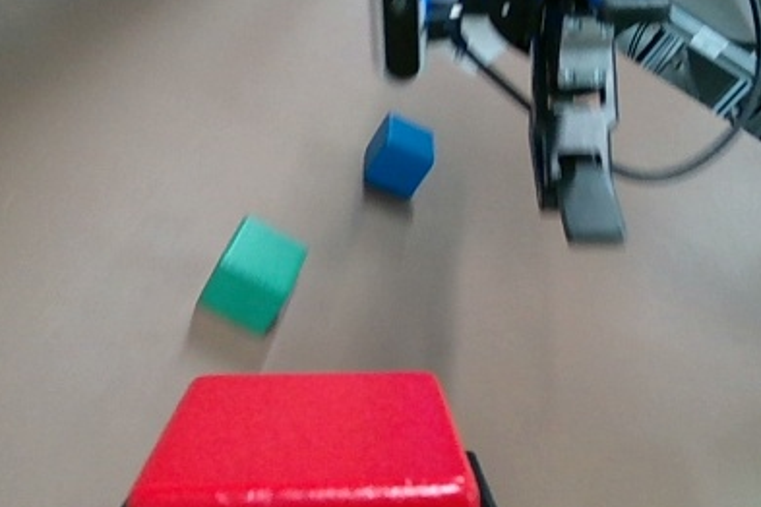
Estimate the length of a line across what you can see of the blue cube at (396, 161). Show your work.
True size ≈ 7.1 cm
Edges: (381, 193), (416, 124)
Apparent size = √((416 − 381)² + (193 − 124)²) = 77 px
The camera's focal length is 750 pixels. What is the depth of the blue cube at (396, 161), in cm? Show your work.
Depth = focal length × true size / apparent size = 750 × 7.1 / 77 = 69.2 cm
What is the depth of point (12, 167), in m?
0.513
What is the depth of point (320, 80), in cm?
78.5
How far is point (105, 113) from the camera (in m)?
0.596
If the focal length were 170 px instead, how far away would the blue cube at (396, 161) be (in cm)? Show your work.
Depth = focal length × true size / apparent size = 170 × 7.1 / 77 = 15.7 cm
